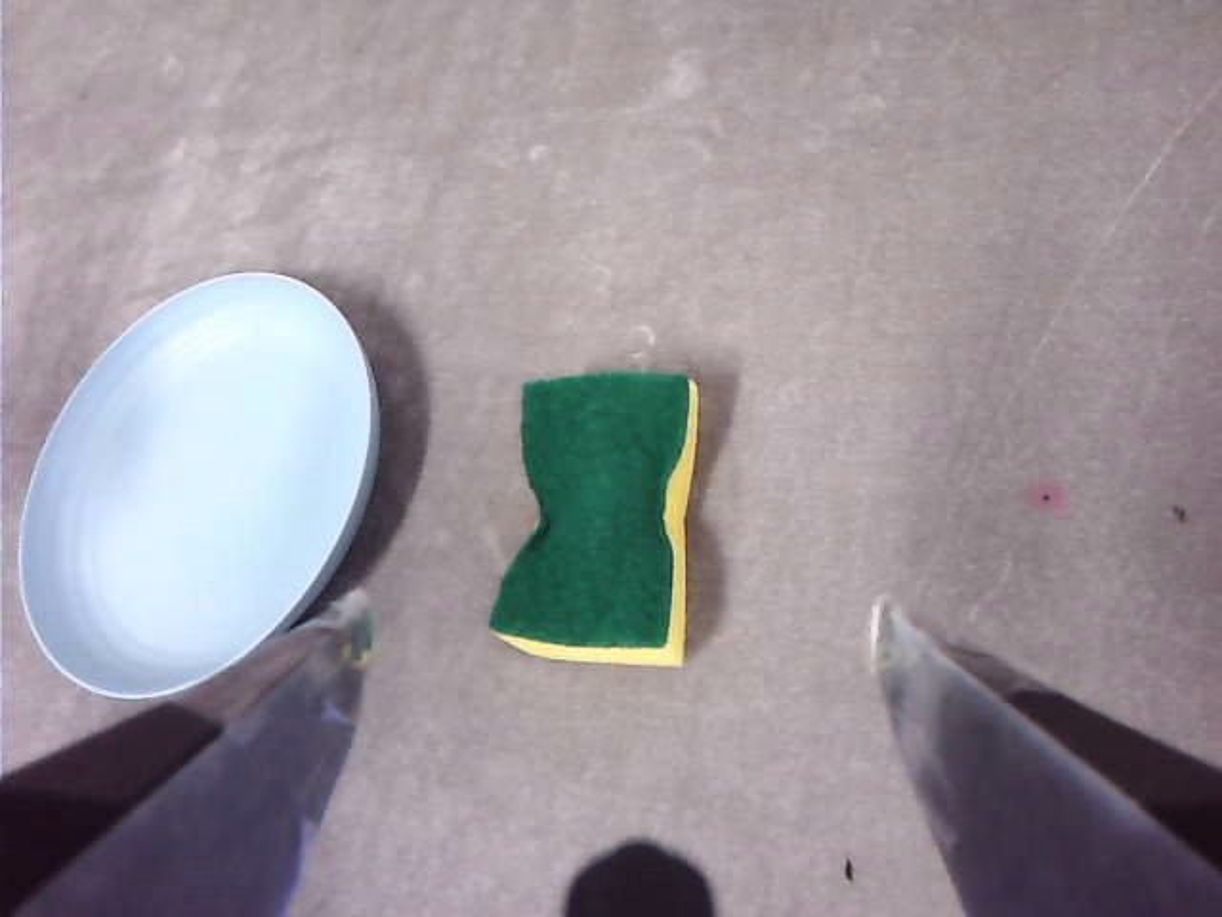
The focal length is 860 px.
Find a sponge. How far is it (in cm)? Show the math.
Position in the image: (596, 512)
Edge pixels: (585, 662), (603, 372)
Size in the image = √((603 − 585)² + (662 − 372)²) = 291 px
True size ≈ 10.3 cm
Distance from the camera = focal length × true size ÷ size in the image = 860 × 10.3 ÷ 291 = 30.4 cm
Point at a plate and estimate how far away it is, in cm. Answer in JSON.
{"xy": [197, 480], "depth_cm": 41.4}
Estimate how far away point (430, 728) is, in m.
0.334
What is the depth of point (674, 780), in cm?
29.5
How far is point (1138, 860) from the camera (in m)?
0.077
